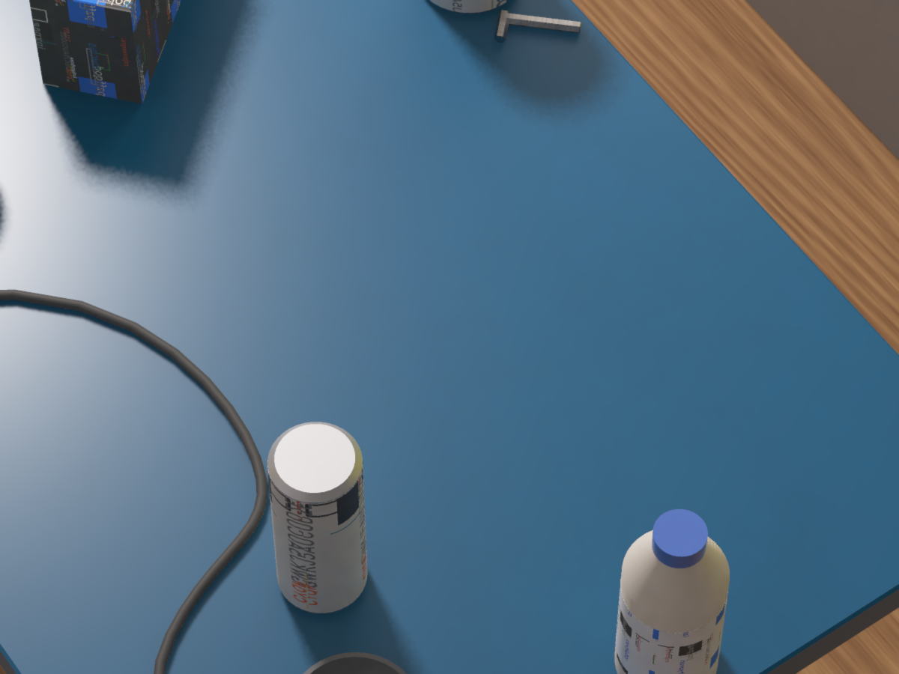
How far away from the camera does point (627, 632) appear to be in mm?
1882

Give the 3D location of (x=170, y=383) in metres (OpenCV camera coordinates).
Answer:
(-0.171, 0.029, 2.048)

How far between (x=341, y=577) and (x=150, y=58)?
42.0 cm

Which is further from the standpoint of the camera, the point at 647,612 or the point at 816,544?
the point at 816,544

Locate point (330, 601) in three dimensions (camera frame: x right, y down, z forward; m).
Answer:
(-0.069, 0.154, 1.943)

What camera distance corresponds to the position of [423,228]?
2.11m

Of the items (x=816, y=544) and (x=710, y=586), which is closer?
(x=710, y=586)

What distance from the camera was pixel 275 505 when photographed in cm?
187.6

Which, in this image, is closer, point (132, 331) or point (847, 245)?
point (132, 331)

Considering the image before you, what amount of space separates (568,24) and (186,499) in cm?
42.9

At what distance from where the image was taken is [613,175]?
7.007 ft

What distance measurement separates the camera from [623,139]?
2152mm

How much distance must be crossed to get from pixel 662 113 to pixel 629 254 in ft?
0.37

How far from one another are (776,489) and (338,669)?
0.29m

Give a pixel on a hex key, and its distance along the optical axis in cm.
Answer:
[531,22], 219.8 cm

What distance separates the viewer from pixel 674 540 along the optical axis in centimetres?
181.9

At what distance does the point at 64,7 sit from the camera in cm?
210.3

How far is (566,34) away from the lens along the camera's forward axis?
2.20 m
